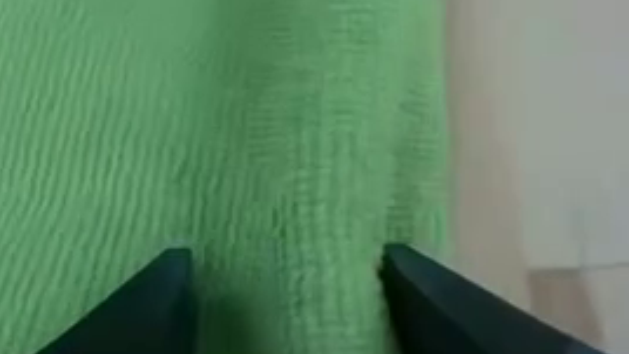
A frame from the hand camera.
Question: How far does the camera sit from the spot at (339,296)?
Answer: Approximately 9.8cm.

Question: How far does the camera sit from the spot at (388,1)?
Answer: Approximately 12.0cm.

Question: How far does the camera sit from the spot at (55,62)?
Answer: Approximately 12.9cm.

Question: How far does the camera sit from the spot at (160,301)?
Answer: Approximately 8.4cm.

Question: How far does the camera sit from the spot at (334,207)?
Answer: Approximately 10.4cm.

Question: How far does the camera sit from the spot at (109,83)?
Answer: Approximately 12.8cm.

